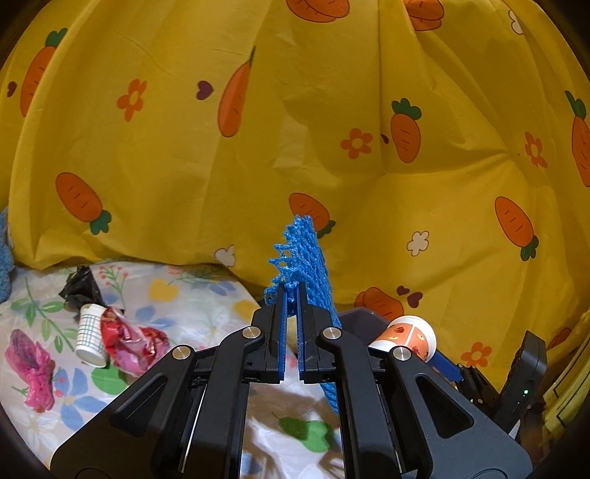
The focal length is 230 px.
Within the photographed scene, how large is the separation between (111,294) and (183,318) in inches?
6.22

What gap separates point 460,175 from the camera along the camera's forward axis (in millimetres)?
423

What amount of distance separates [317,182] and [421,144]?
281 mm

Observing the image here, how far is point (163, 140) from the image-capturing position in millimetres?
300

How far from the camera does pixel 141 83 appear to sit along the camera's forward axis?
0.871ft

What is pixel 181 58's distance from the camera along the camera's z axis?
0.787 feet

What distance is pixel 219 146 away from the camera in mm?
323

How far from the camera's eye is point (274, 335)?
0.082 metres

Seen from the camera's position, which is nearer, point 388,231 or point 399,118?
point 399,118

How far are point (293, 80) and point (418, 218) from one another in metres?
0.458

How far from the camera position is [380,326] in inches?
18.54

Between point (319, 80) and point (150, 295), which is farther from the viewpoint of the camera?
point (319, 80)

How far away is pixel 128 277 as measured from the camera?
1.192ft

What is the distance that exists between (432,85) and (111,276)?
0.780 metres

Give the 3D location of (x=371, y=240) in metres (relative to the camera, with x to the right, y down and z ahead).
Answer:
(0.228, 0.015, 0.620)

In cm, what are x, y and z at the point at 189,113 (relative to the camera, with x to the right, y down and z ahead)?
(-15.8, -18.7, 28.4)

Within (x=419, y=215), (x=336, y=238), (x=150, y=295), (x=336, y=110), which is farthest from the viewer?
(x=336, y=238)
